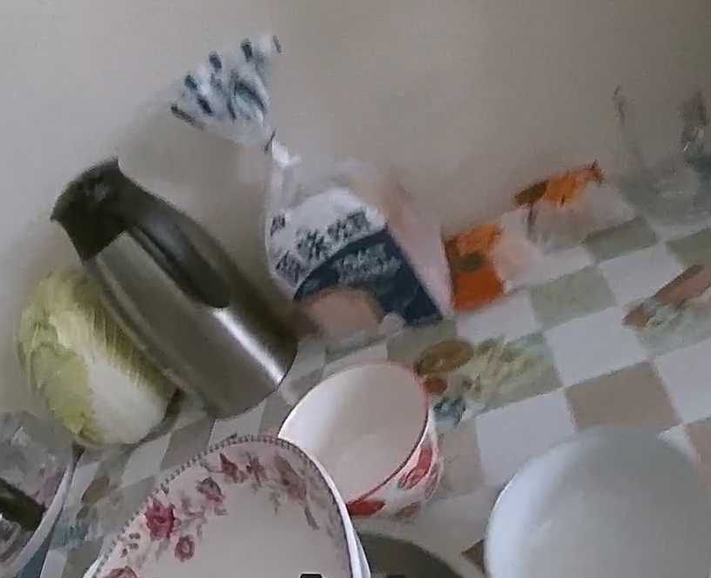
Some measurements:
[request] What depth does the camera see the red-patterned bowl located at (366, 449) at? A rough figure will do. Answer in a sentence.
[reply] That's 38 centimeters.
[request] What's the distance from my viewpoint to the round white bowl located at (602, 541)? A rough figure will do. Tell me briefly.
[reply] Roughly 23 centimeters from the viewpoint.
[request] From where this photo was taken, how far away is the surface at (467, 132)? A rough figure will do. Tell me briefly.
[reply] Maybe 50 centimeters.
